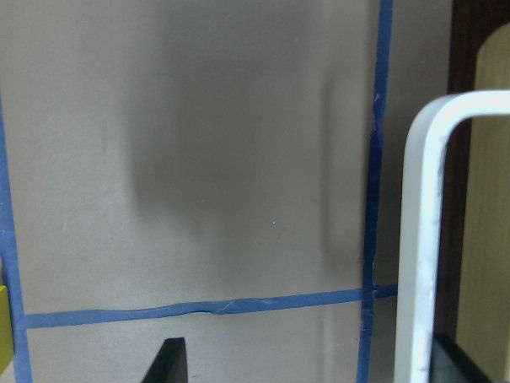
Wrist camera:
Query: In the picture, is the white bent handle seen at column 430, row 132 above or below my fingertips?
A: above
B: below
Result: A
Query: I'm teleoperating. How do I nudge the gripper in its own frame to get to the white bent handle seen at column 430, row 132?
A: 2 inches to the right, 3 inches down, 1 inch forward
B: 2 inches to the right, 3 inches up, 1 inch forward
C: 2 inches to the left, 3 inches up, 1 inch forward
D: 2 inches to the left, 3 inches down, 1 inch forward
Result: B
